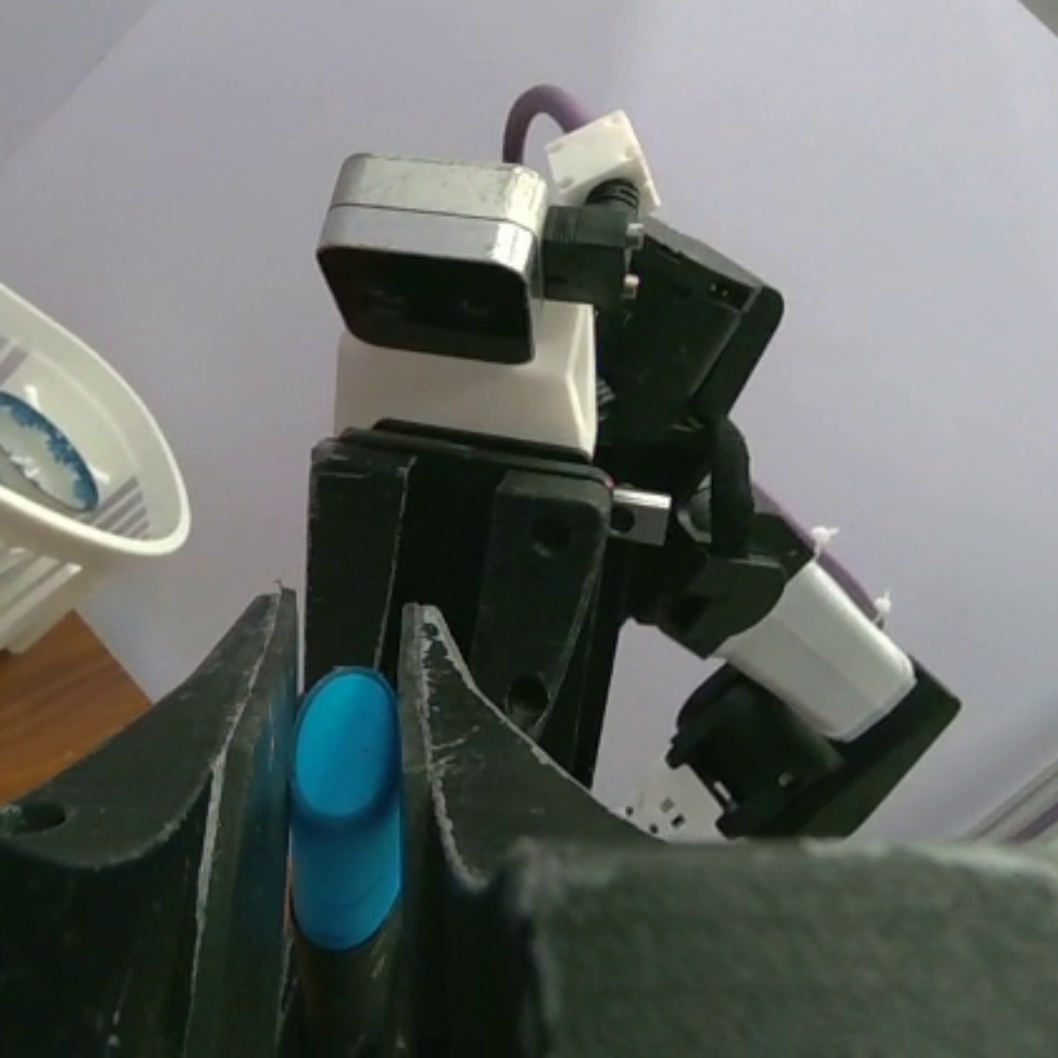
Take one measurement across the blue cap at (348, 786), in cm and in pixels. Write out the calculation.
True span ~ 3.8 cm
Opposite edges: (348, 669), (348, 946)
Apparent span = 946 - 669 = 277 px
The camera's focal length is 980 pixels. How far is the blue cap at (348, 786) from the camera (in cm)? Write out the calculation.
Depth = focal length * true span / apparent span = 980 * 3.8 / 277 = 13.4 cm
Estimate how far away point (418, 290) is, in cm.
18.7
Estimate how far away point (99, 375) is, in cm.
88.1
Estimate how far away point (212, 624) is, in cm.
91.5
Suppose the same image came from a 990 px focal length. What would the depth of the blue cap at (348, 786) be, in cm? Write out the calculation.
Depth = focal length * true span / apparent span = 990 * 3.8 / 277 = 13.6 cm
